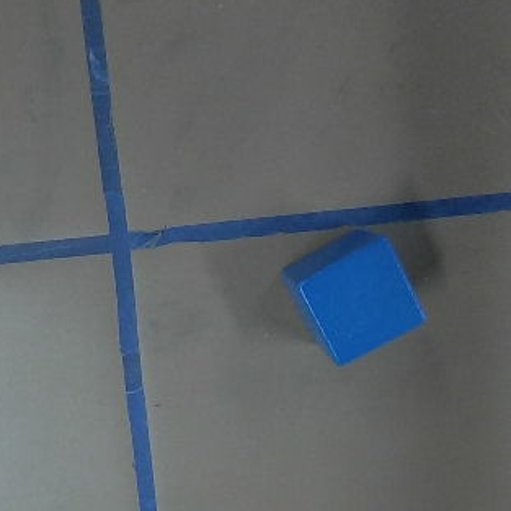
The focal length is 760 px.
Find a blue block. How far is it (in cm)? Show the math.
Location: (356, 296)
Endpoints: (306, 320), (403, 269)
Apparent size = sqrt((403 - 306)^2 + (320 - 269)^2) = 110 px
Physical size: about 5.2 cm
Depth = focal length * physical size / apparent size = 760 * 5.2 / 110 = 35.9 cm
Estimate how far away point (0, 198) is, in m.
0.405
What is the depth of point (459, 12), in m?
0.386
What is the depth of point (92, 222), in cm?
40.9
